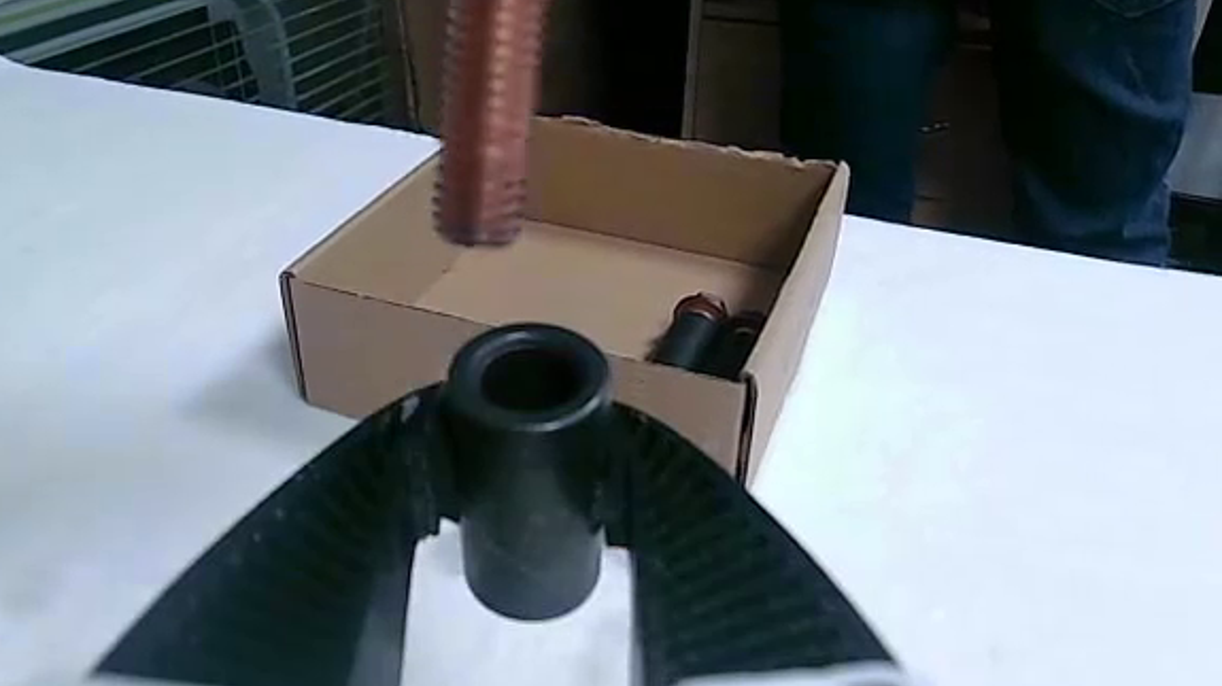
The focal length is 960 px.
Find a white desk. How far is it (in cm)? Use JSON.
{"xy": [56, 238], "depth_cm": 41.9}
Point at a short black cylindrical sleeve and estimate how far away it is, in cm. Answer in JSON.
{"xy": [532, 502], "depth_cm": 12.1}
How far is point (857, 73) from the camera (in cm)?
92.0
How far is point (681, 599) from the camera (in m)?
0.09
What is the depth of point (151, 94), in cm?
57.6
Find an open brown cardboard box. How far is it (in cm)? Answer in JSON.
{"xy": [375, 338], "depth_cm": 30.3}
